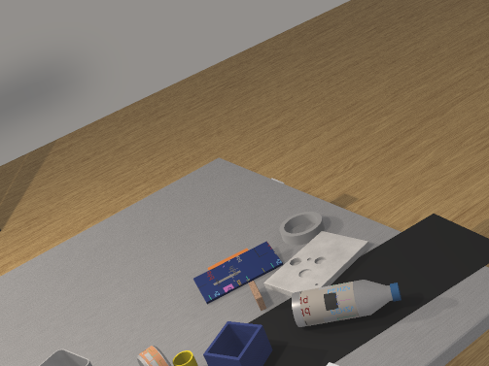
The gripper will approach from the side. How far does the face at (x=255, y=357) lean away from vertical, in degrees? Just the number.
0
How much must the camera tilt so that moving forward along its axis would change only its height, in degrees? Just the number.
66
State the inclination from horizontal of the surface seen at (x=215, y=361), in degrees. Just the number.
89
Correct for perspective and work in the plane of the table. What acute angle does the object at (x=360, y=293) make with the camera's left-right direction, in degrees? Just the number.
8
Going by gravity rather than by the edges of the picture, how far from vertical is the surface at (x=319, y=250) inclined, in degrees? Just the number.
90
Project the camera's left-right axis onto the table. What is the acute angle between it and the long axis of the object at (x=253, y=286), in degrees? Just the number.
76
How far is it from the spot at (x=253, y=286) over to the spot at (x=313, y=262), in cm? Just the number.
13
